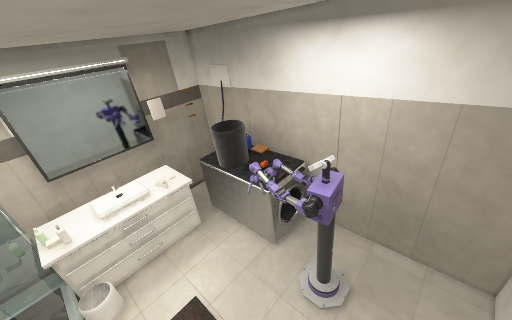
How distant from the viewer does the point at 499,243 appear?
6.389 ft

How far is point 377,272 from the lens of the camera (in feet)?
8.277

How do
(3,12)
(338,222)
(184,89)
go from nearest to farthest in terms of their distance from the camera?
(3,12) < (338,222) < (184,89)

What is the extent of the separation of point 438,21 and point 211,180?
3.026m

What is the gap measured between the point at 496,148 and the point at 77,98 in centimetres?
416.8

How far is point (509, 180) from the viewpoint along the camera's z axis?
67.75 inches

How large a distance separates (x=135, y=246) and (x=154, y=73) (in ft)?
8.133

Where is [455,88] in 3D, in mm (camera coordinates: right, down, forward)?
(1530, -548, 1698)

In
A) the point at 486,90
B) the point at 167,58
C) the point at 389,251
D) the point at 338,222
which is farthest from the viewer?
the point at 167,58

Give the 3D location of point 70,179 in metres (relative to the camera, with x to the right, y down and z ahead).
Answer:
(-2.471, 0.260, 2.950)

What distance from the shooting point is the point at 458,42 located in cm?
158.1

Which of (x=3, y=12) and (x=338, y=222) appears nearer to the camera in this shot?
(x=3, y=12)

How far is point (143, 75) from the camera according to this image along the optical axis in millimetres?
3273

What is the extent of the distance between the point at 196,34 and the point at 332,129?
100.36 inches

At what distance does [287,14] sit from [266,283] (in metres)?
2.977

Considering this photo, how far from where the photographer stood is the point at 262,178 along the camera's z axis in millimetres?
2117

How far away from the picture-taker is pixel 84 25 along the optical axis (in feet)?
4.858

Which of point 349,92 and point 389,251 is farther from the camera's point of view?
point 389,251

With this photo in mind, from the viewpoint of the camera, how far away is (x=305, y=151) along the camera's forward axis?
2977 millimetres

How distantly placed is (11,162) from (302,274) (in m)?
3.551

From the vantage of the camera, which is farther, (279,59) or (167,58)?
(167,58)

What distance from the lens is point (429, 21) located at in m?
1.633

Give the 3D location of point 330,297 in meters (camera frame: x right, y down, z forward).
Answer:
(0.777, 1.435, 2.310)
